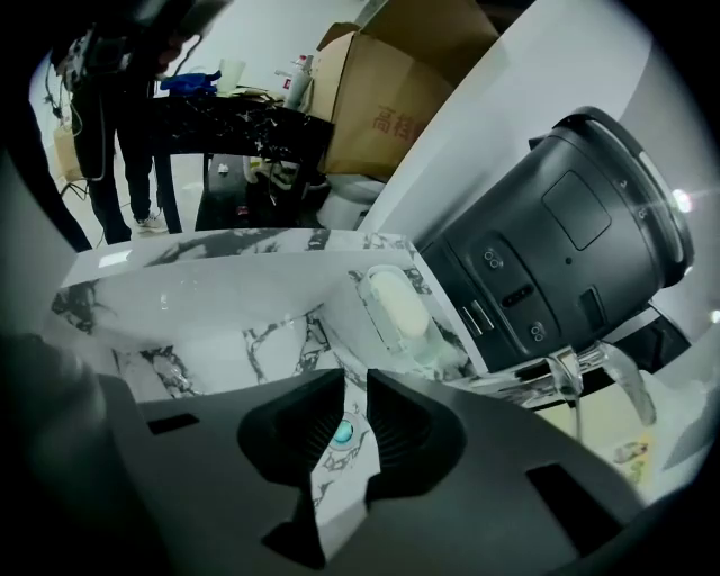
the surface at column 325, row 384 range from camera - 3 inches
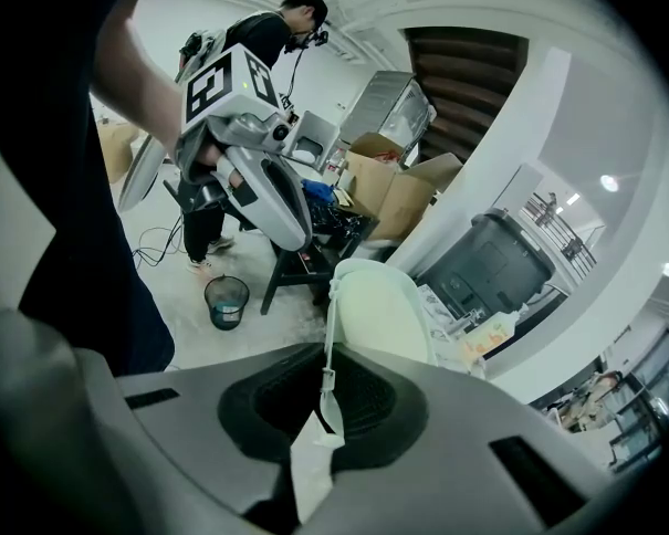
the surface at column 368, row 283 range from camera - 5 inches
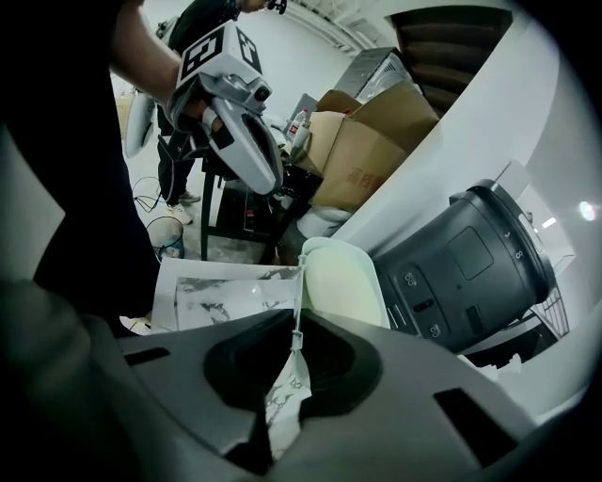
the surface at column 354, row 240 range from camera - 30 inches
